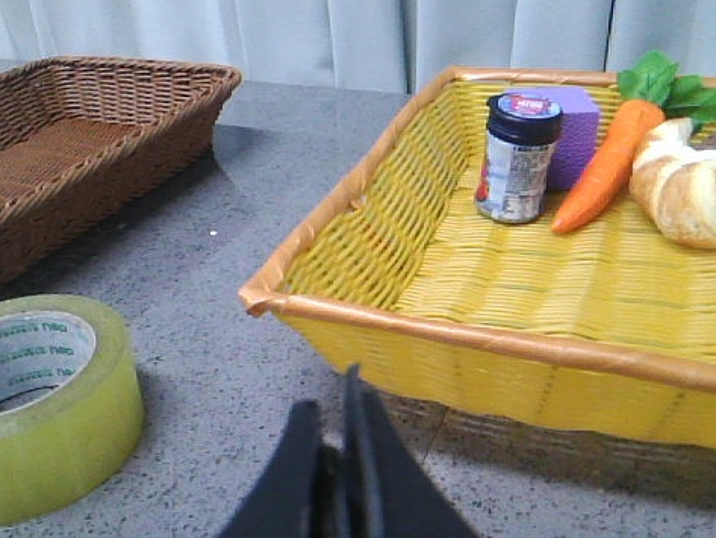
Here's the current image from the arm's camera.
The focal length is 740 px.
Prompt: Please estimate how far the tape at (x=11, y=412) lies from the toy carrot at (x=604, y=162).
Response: 0.406 m

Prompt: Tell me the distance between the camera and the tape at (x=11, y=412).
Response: 0.312 m

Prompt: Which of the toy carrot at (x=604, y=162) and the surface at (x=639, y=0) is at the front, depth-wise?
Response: The toy carrot at (x=604, y=162)

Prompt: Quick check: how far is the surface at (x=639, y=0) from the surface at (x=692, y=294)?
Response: 0.354 m

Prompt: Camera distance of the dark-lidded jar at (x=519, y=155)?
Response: 0.490 m

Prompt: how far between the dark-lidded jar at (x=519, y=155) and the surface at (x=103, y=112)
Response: 0.438 m

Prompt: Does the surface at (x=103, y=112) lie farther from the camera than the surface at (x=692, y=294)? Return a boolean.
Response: True

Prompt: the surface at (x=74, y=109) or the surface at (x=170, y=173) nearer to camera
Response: The surface at (x=170, y=173)

